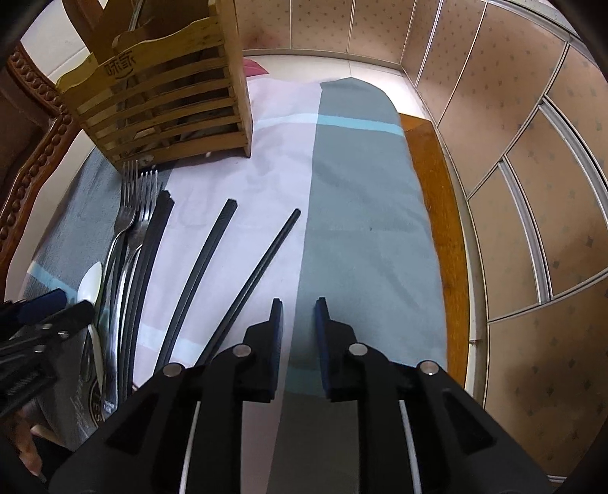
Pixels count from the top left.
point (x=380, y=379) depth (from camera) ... 6.2 cm
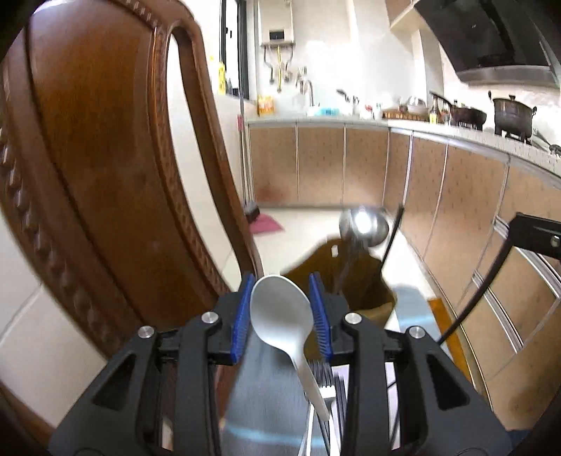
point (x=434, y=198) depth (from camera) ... 91.3 cm
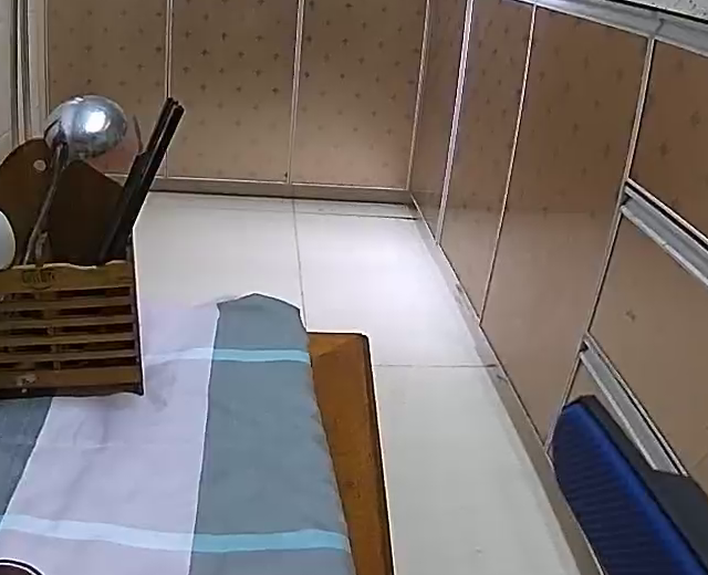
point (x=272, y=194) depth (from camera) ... 208.9 cm
